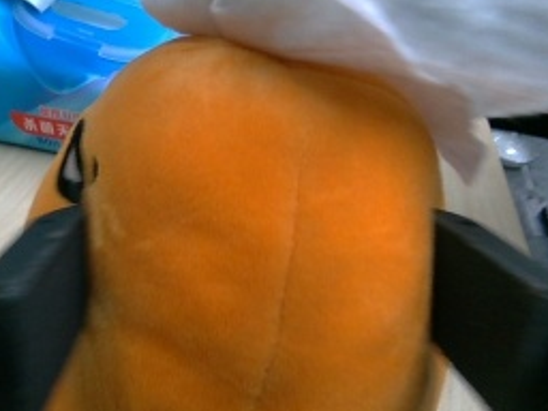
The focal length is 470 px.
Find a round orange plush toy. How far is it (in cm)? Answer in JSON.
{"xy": [255, 354], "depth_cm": 7.4}
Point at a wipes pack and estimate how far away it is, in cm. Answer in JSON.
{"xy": [26, 35], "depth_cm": 24.7}
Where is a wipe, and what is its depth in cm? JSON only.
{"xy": [463, 33], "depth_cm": 7.7}
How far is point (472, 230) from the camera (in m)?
0.087
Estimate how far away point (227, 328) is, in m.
0.074
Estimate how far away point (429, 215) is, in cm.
8.9
